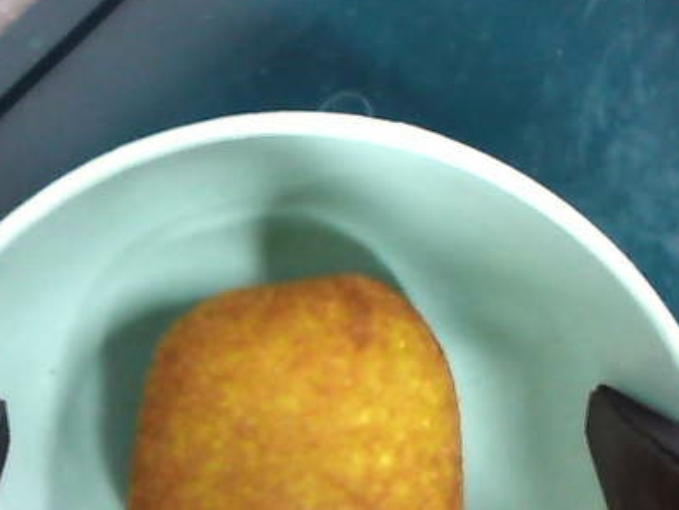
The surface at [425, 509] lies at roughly 122 mm from the camera.
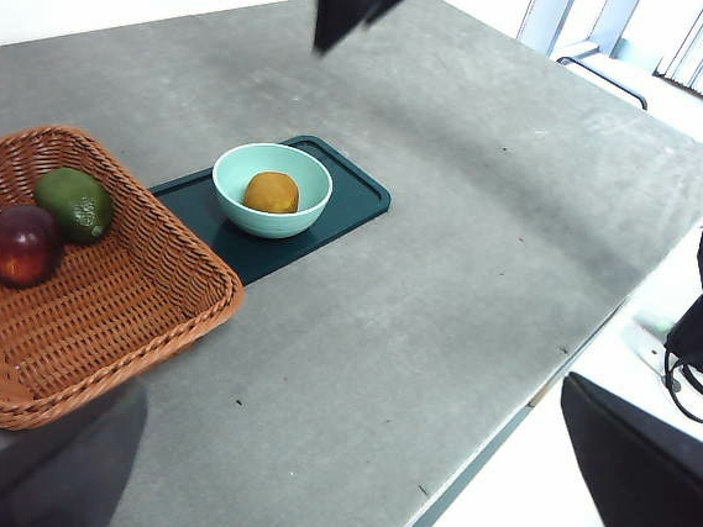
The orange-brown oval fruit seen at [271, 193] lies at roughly 563 mm from the camera.
